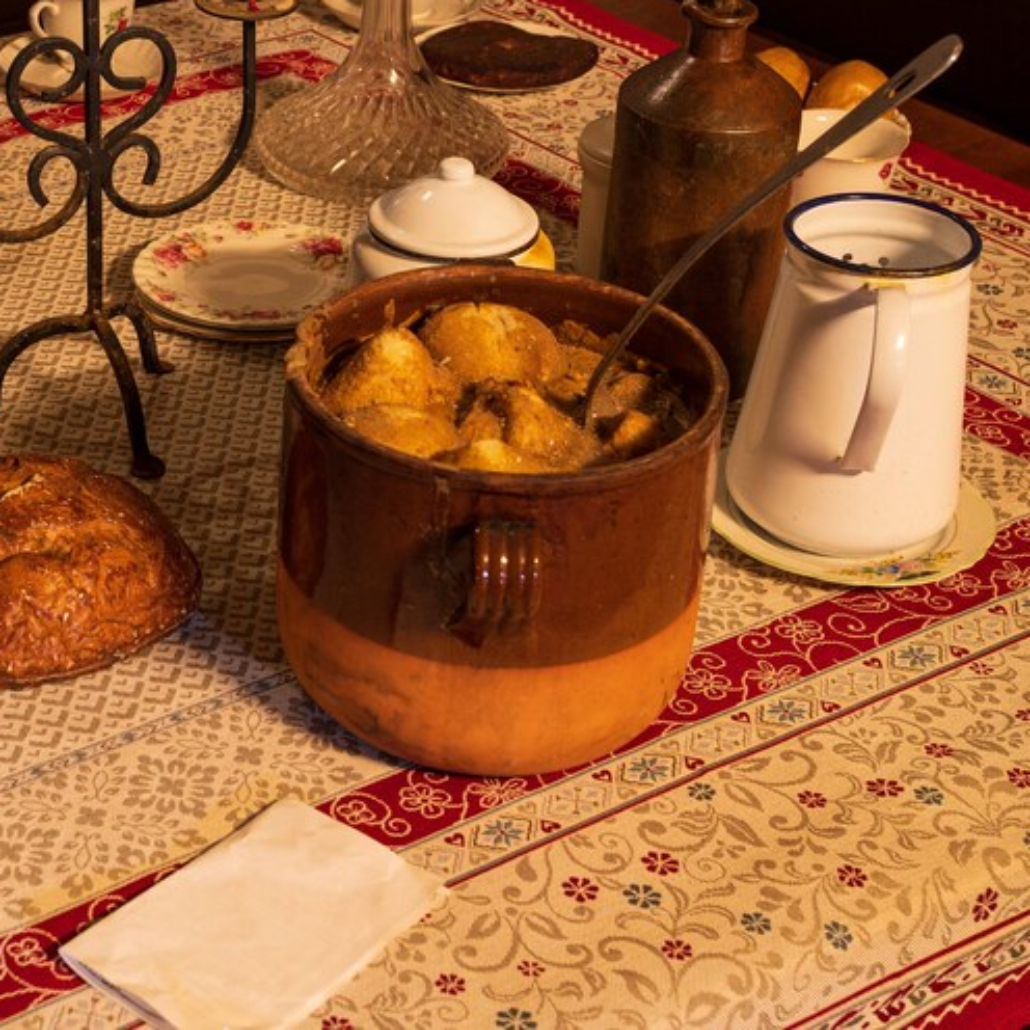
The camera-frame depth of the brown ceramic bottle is 5.1 feet.
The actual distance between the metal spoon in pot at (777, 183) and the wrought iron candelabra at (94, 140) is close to 1.3 feet.
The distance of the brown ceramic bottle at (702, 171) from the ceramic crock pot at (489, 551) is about 1.2 feet.
